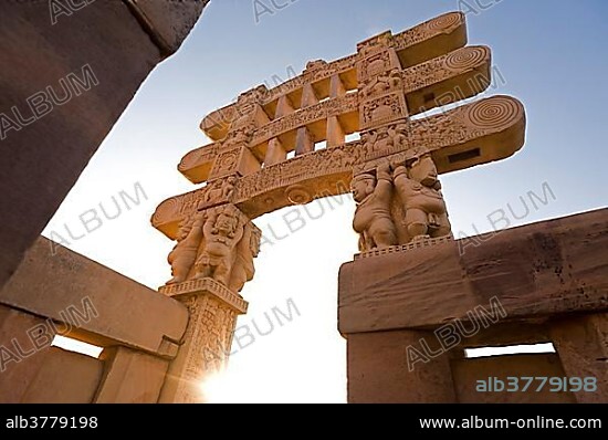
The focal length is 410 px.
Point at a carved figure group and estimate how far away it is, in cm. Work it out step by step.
Position in the image: (405, 194)
Edge pixels: (353, 222), (440, 187)
Span in pixels = √((440 − 353)² + (222 − 187)²) = 94 px
Physical span ≈ 102.8 cm
Distance = focal length × physical span / span in pixels = 410 × 102.8 / 94 = 448.4 cm
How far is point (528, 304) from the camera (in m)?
2.279
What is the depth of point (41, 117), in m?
2.140
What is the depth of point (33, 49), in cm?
217.0
